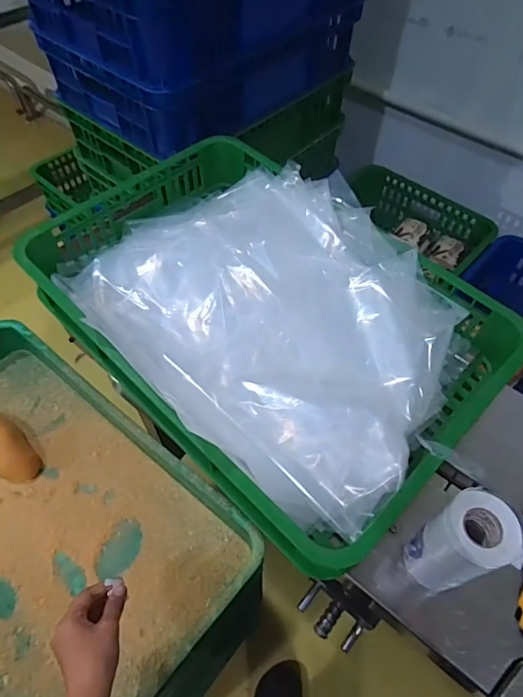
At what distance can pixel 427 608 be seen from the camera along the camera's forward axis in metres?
0.494

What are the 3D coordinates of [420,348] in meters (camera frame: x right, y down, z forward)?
(0.211, 0.000, 0.607)

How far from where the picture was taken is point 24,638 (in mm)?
592

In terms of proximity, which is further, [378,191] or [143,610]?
[378,191]

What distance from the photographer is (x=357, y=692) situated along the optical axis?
1.116 meters

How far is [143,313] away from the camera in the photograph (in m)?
0.661

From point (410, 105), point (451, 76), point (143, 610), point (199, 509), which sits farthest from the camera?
point (410, 105)

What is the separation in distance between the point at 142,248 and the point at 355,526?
50.6 cm

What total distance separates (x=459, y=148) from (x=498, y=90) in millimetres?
186

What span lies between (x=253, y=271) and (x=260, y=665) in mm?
1057

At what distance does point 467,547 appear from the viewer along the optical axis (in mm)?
385

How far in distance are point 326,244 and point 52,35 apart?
65.5cm

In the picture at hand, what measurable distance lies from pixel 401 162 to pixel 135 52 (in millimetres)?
977

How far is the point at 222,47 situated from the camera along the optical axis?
2.606 ft

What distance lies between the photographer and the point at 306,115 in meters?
1.102

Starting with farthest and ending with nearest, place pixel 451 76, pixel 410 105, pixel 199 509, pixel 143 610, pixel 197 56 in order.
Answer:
pixel 410 105
pixel 451 76
pixel 197 56
pixel 199 509
pixel 143 610

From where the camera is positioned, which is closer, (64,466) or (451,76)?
(64,466)

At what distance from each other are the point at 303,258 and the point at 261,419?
10.84 inches

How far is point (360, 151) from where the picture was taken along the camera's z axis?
5.057ft

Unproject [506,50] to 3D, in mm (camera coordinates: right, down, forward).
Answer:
(573, -697, 1089)

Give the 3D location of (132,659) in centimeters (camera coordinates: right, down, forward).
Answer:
(-16.4, 39.6, 57.1)

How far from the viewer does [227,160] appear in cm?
79.8

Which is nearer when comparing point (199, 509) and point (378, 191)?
point (199, 509)
